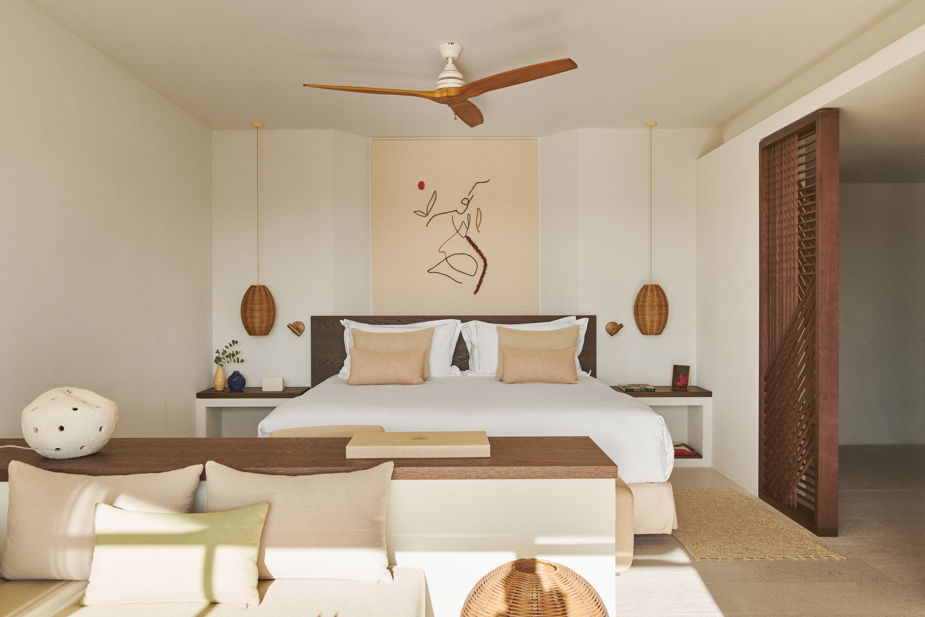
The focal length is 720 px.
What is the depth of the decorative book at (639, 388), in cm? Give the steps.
Endpoints: (619, 387), (654, 387)
Physical size ≈ 26.6 cm
Size in the image = 654 - 619 = 35 px
Depth = focal length · physical size / size in the image = 720 · 26.6 / 35 = 547.2 cm
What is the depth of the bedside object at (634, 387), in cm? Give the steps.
Endpoints: (619, 387), (654, 387)
Physical size ≈ 26.8 cm
Size in the image = 654 - 619 = 35 px
Depth = focal length · physical size / size in the image = 720 · 26.8 / 35 = 551.3 cm
